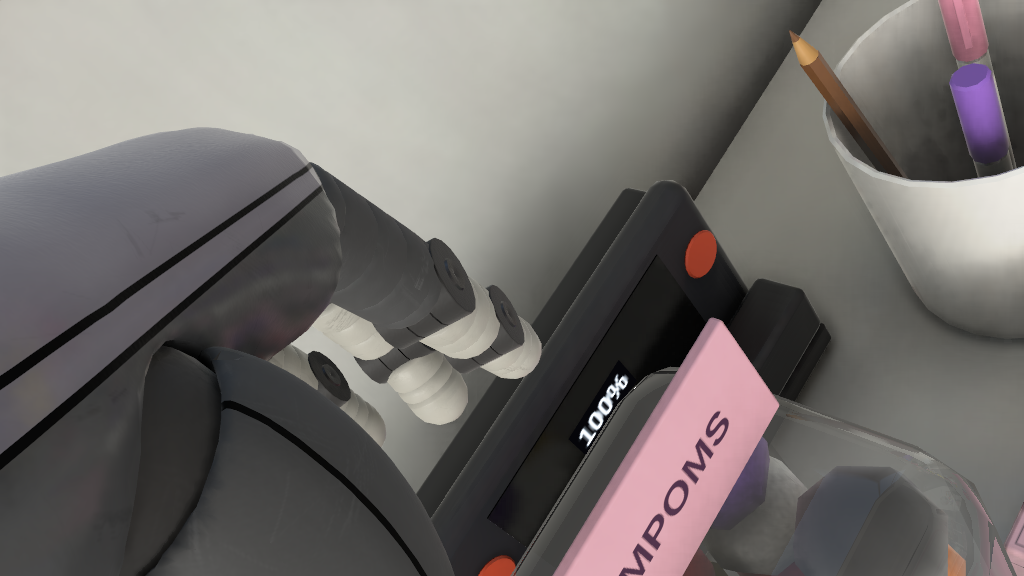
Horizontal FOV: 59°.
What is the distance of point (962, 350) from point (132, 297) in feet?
1.32

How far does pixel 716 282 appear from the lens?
0.42m

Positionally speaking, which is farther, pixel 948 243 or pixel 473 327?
pixel 948 243

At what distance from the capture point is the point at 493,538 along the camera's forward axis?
0.36 meters

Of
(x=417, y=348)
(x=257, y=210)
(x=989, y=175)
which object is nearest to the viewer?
(x=257, y=210)

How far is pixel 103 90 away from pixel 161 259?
28.1cm

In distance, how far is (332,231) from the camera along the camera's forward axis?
0.386 ft

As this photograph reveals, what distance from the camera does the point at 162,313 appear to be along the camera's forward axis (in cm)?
7.8

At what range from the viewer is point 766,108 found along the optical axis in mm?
556

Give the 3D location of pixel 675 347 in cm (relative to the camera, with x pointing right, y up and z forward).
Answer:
(7.4, -2.7, 40.8)

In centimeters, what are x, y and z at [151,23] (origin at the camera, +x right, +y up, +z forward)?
(-13.3, 9.7, 33.3)

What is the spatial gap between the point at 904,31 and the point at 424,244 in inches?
12.12

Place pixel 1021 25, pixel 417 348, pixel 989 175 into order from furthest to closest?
pixel 1021 25
pixel 989 175
pixel 417 348

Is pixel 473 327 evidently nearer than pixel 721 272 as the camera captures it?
Yes

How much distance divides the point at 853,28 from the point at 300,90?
356mm

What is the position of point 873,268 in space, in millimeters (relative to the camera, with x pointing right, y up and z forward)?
(181, 10, 451)

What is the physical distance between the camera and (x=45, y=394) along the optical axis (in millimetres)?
60

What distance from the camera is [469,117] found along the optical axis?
0.44m

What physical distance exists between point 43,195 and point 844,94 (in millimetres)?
334

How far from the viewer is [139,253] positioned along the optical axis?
0.08 metres

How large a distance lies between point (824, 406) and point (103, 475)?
0.40 meters

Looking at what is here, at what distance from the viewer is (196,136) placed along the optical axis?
4.39 inches

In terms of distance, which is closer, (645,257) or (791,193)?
(645,257)
